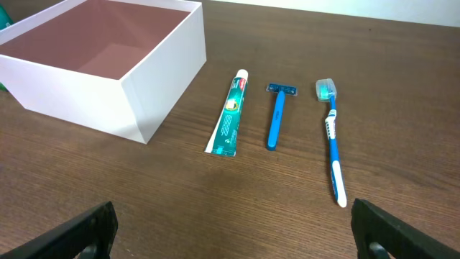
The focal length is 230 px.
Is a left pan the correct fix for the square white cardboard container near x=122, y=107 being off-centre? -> Yes.
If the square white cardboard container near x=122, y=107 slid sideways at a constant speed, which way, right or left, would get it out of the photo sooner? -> Left.
